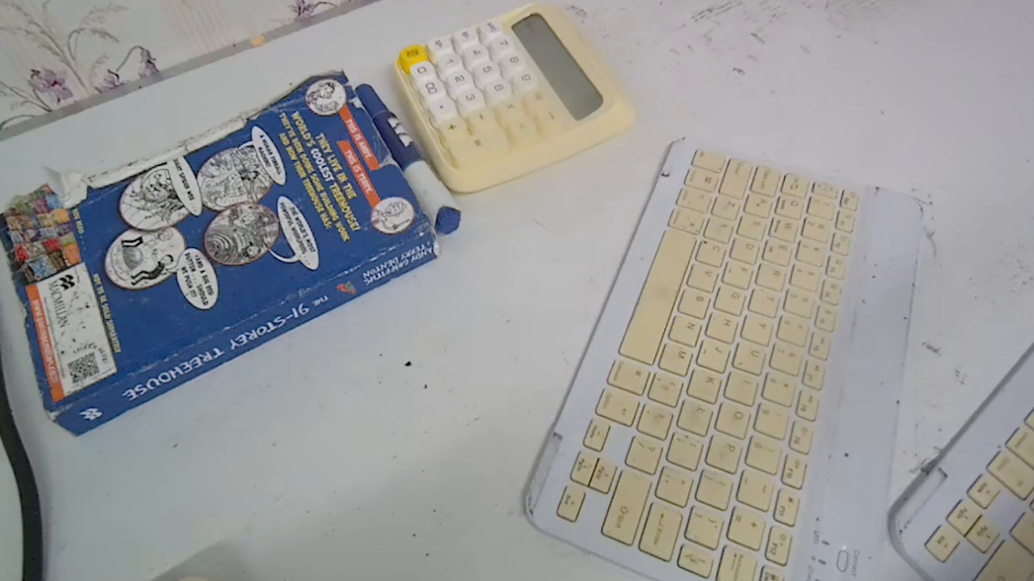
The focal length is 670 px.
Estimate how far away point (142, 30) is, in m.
0.484
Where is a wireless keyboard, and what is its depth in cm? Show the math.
Location: (741, 370)
Endpoints: (602, 314), (892, 436)
Apparent span = √((892 - 602)² + (436 - 314)²) = 315 px
Actual span ≈ 14.7 cm
Distance from the camera = focal length · actual span / apparent span = 670 · 14.7 / 315 = 31.3 cm
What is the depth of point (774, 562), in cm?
27.8
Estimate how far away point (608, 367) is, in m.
0.330
